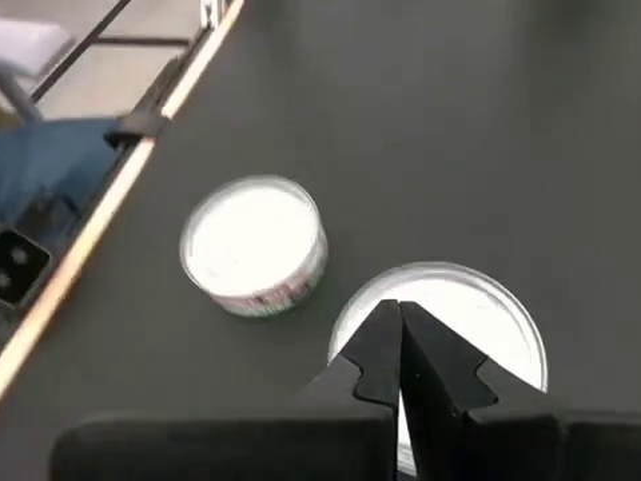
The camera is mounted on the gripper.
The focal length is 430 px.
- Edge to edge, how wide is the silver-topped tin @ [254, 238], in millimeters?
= 82
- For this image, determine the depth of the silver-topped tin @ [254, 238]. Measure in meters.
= 0.258
